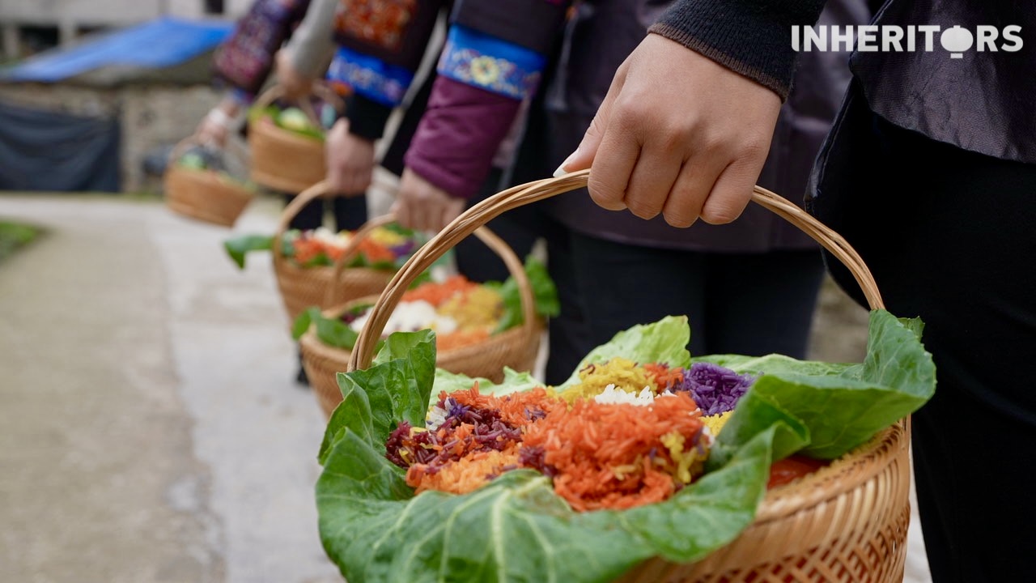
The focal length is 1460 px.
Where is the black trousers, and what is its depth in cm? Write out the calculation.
Position in the image: (700, 294)
Endpoints: (576, 277), (814, 306)
Apparent size = sqrt((814 - 576)^2 + (306 - 277)^2) = 240 px
Real size: about 26.7 cm
Distance = focal length * real size / apparent size = 1460 * 26.7 / 240 = 162.4 cm
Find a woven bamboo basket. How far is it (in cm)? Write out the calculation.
Position in the image: (450, 360)
Endpoints: (307, 371), (539, 317)
Apparent size = sqrt((539 - 307)^2 + (371 - 317)^2) = 238 px
Real size: about 31.9 cm
Distance = focal length * real size / apparent size = 1460 * 31.9 / 238 = 195.7 cm
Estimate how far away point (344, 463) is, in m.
1.10
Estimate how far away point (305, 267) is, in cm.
251.9
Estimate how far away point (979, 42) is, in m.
1.18
